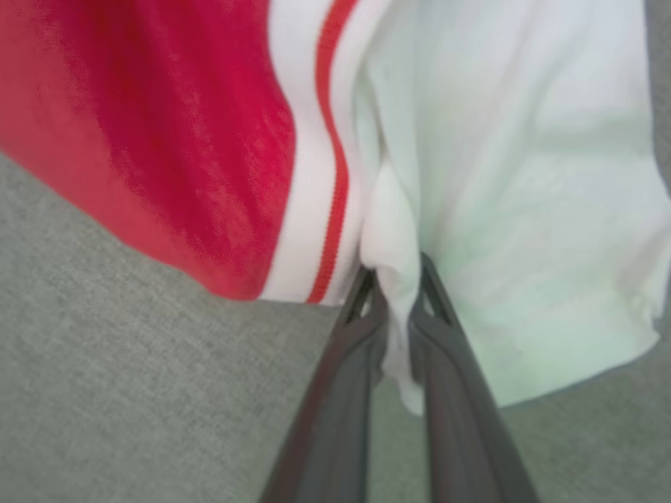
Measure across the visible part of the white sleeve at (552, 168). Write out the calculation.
Physical size ≈ 6.9 cm
Opposite edges: (374, 187), (654, 158)
Size in pixels = √((654 - 374)² + (187 - 158)²) = 281 px
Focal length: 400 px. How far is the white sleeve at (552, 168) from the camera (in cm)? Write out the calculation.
Depth = focal length × physical size / size in pixels = 400 × 6.9 / 281 = 9.8 cm
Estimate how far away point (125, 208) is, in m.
0.094
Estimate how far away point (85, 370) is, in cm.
10.4
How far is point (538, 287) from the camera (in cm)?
10.0
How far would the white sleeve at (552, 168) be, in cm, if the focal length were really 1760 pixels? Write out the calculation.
Depth = focal length × physical size / size in pixels = 1760 × 6.9 / 281 = 43.2 cm
